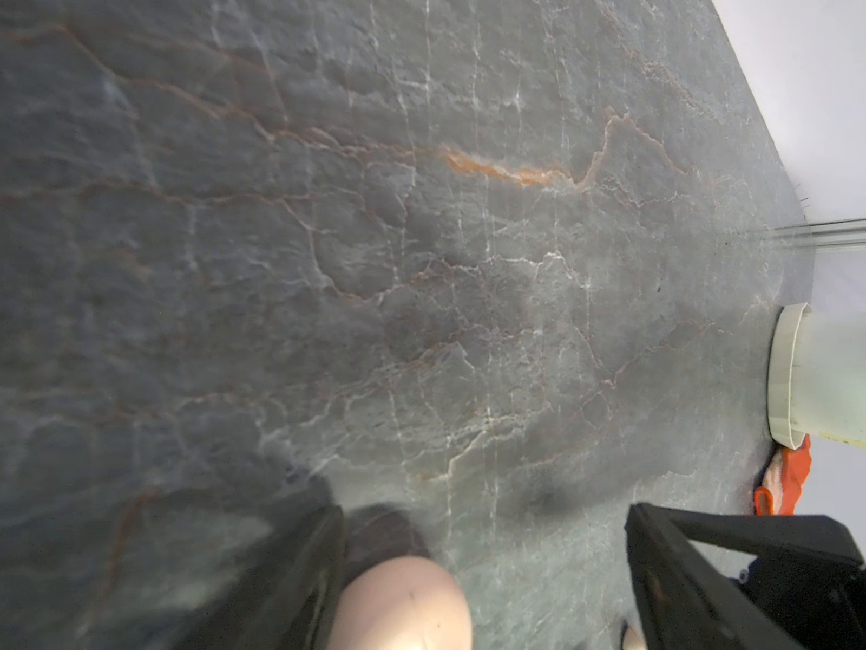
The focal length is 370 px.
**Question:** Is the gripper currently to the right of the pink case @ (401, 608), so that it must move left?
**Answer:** yep

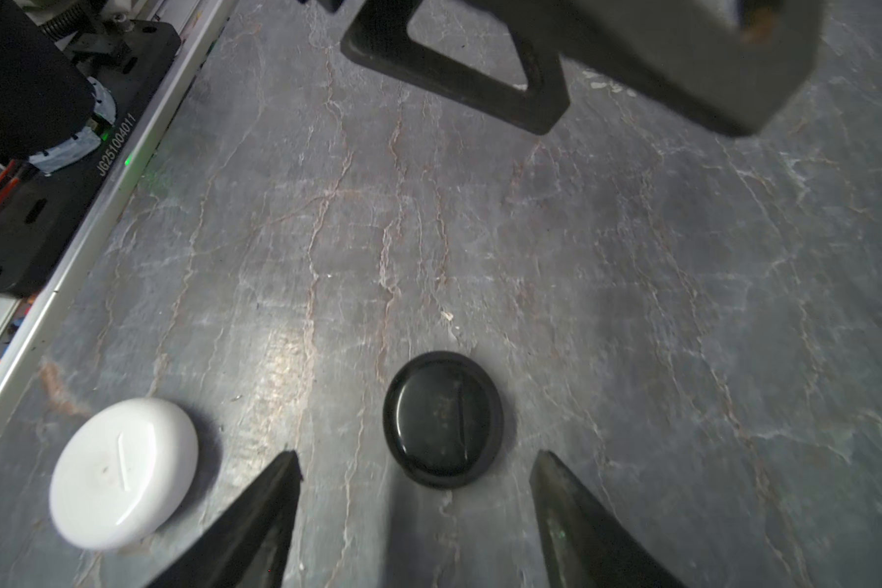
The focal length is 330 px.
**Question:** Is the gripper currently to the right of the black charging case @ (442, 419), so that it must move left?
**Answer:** nope

